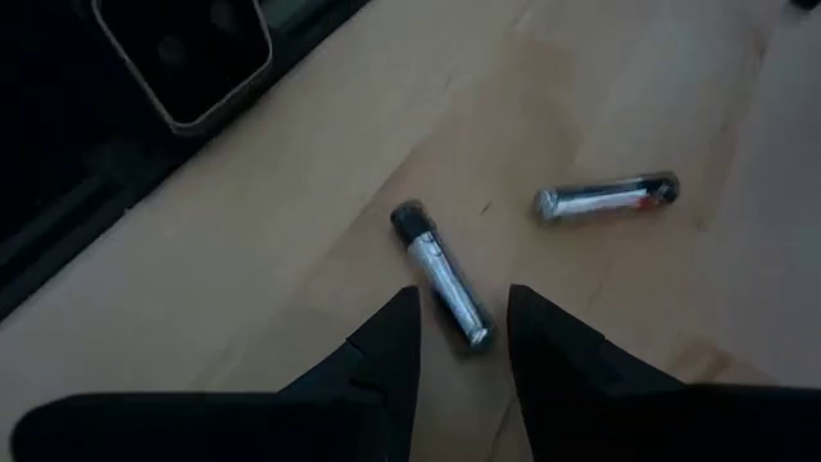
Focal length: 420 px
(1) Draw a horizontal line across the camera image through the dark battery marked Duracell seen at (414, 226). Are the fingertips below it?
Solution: yes
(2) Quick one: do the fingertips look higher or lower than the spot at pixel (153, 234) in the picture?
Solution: lower
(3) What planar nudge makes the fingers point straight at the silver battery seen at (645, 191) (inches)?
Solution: 2.3 to the right, 0.9 up
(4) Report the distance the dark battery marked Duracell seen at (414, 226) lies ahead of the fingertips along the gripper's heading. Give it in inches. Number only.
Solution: 0.5
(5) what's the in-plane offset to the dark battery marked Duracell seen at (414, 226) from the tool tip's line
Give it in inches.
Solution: 0.4 to the left, 0.7 up
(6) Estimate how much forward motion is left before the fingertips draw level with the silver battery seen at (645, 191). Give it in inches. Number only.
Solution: 1.0
